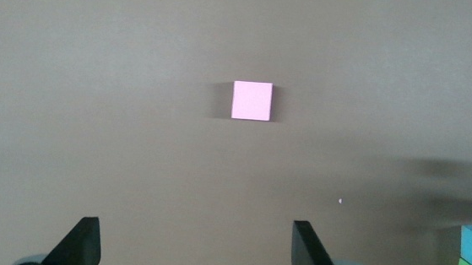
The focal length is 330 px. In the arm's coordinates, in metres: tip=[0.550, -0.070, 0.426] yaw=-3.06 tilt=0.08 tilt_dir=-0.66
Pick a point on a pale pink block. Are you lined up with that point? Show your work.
Pale pink block: at (252, 96)
Going straight down, the gripper lands at: (226, 139)
Offset right in the picture ≈ 0.044 m
Offset up in the picture ≈ 0.077 m
Picture right, in the arm's axes = (cos(yaw), sin(yaw)) = (cos(-3.06), sin(-3.06)) = (-0.997, -0.082)
Picture up, in the arm's axes = (-sin(yaw), cos(yaw)) = (0.082, -0.997)
Move = offset right * picture right + offset up * picture up = 0.044 * (-0.997, -0.082) + 0.077 * (0.082, -0.997) = (-0.038, -0.080) m
Target = tip + move = (0.550, -0.070) + (-0.038, -0.080) = (0.512, -0.150) m
Distance to move = sqrt((-0.038)^2 + (-0.080)^2) = 0.089 m
Lined up (within 0.02 m)? 0.089 >= 0.02, so no
